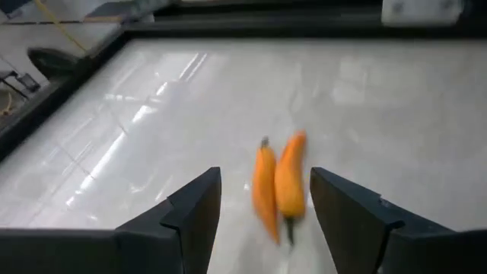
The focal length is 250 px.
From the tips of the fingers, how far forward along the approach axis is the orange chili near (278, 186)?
~1.6 centimeters
